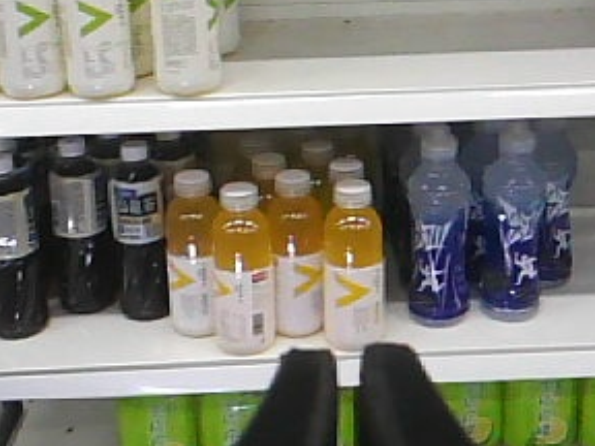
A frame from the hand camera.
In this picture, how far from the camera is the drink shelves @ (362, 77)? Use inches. about 41.6 inches
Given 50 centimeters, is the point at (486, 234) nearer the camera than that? no
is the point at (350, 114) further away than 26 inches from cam yes
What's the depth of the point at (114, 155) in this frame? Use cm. about 119.6 centimeters
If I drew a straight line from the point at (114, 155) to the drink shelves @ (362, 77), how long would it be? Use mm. about 321 millimeters
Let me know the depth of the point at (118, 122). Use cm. about 100.3 centimeters
